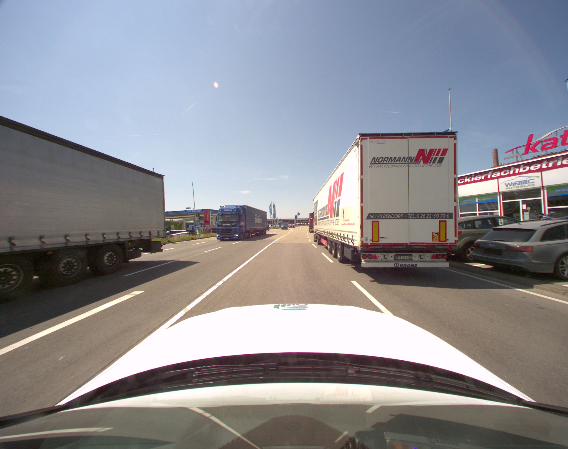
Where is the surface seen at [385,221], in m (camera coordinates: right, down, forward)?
(2.36, -0.05, 5.12)

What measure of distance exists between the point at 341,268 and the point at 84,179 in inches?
336

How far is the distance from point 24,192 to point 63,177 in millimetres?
1023

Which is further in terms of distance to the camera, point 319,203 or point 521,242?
point 319,203

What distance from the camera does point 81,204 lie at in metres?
6.25

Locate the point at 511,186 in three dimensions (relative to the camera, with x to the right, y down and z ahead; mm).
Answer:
(15314, -2490, 14583)

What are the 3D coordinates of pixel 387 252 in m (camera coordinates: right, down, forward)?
(3.69, 1.07, 7.87)

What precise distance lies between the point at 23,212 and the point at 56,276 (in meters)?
1.84

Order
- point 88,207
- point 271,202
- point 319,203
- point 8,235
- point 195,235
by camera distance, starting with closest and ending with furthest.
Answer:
point 8,235, point 88,207, point 319,203, point 195,235, point 271,202

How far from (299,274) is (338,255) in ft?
10.2

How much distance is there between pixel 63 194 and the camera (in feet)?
19.0

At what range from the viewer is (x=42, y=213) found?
5.29 m

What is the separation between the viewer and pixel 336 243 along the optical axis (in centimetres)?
915

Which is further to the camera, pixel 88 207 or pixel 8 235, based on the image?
pixel 88 207

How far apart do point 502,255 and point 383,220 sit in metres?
3.95

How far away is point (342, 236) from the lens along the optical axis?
24.2ft

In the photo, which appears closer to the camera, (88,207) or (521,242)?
(521,242)

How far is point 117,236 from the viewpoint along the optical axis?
7.44 m

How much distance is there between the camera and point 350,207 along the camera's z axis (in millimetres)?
6432

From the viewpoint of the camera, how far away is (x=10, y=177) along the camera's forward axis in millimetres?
4677

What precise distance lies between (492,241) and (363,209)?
172 inches

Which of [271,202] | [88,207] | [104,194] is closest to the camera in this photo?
[88,207]

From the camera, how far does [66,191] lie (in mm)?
5819
